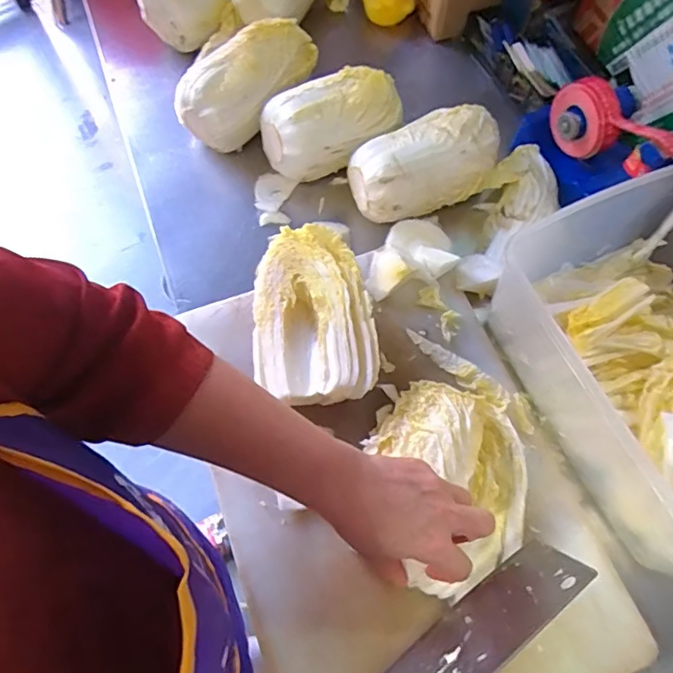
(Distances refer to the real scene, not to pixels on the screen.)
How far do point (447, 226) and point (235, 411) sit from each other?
0.403 metres

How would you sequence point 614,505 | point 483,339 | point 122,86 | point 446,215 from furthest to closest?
point 122,86 > point 446,215 > point 483,339 > point 614,505

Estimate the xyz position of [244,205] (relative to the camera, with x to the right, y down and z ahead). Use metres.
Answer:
(-0.114, -0.161, 0.659)

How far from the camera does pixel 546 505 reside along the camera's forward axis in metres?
0.494

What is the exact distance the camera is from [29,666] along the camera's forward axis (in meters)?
0.210

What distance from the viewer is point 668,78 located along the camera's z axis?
0.573m

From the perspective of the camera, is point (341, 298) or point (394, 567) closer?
point (394, 567)

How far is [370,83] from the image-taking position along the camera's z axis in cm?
61.0

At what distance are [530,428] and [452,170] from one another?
284mm

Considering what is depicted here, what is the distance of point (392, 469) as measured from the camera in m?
0.394

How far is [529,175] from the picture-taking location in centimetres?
59.7

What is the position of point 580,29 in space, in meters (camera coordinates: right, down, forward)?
(0.308, -0.387, 0.675)

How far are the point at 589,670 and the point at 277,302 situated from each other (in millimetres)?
414

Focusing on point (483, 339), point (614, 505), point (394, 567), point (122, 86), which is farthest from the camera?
point (122, 86)

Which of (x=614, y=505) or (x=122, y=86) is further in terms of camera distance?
(x=122, y=86)

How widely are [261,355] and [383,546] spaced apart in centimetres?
22.2

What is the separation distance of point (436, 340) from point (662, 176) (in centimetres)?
25.6

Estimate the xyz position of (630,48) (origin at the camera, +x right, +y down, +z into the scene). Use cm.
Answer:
(33.6, -32.9, 61.1)

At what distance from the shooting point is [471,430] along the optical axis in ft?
1.567

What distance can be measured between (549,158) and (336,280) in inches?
12.65

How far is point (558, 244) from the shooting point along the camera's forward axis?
0.529m

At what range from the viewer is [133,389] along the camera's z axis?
335 millimetres

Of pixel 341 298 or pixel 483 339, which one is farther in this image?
pixel 483 339
